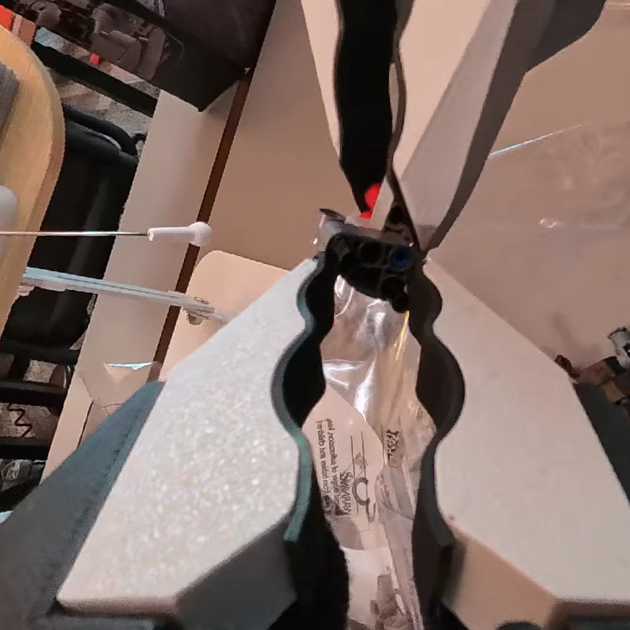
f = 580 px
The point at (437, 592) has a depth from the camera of 7.3 cm.
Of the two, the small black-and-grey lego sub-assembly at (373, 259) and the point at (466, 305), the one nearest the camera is the point at (466, 305).
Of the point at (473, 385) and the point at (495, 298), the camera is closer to the point at (473, 385).
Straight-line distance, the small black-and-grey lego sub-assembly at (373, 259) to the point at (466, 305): 3.2 cm.
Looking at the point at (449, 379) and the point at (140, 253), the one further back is the point at (140, 253).
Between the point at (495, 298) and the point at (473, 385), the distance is 17.1 cm.
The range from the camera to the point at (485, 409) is 8.6 cm.
